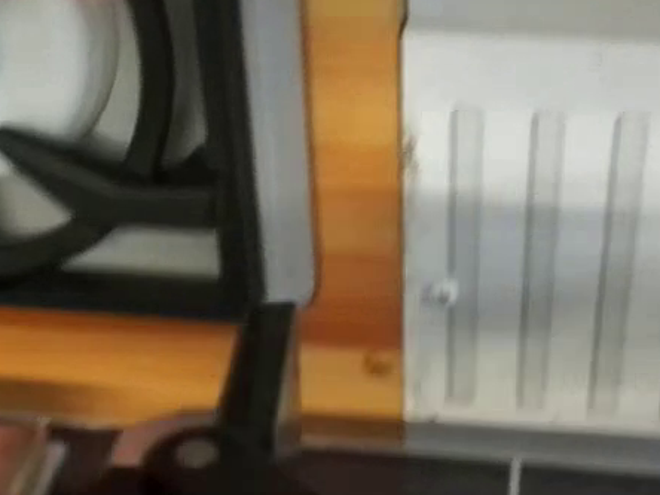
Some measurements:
the spot at <51, 403> z-depth = 316 millimeters
spatial distance the spot at <611, 375> to the spot at <51, 403> = 156 millimeters
measured depth of the spot at <54, 384> = 312 millimeters
